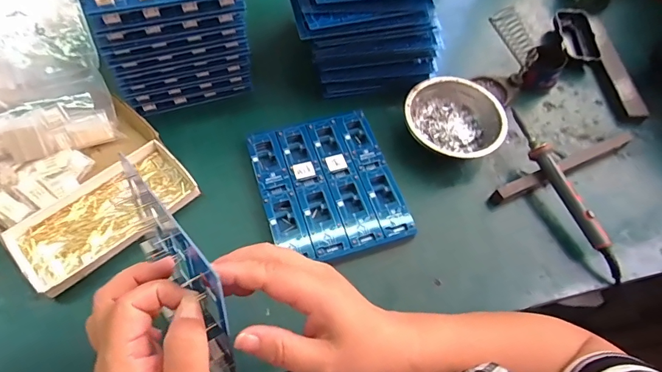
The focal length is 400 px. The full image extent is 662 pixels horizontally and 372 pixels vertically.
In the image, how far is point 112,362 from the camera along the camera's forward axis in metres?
0.218

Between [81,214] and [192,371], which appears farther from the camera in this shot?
[81,214]

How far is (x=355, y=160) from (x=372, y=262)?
13.1cm

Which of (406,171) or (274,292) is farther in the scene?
(406,171)

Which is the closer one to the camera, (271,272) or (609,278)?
(271,272)

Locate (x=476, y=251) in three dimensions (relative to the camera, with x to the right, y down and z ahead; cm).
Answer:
(17.1, 7.8, 47.1)

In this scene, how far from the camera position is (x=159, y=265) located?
254 mm

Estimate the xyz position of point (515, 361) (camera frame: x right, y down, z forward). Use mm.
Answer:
(143, 136, 308)

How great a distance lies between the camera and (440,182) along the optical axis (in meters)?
0.509

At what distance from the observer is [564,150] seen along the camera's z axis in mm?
516

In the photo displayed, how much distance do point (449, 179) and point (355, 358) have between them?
1.047 ft

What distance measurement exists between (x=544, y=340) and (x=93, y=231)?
1.532ft

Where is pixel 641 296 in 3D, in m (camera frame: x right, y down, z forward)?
(0.519, 0.185, 0.667)

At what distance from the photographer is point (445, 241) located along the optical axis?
479mm

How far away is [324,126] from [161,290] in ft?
1.102

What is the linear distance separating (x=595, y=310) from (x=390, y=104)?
0.534 m

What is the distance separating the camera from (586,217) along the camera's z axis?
0.445m

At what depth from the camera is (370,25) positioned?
48.9 cm

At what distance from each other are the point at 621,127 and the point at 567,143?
6.9cm

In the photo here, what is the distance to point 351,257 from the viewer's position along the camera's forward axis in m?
0.445

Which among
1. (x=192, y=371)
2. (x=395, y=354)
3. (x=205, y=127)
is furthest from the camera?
(x=205, y=127)

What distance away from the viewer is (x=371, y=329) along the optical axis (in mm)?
253

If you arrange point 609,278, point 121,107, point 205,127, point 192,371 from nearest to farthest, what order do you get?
point 192,371 < point 609,278 < point 121,107 < point 205,127
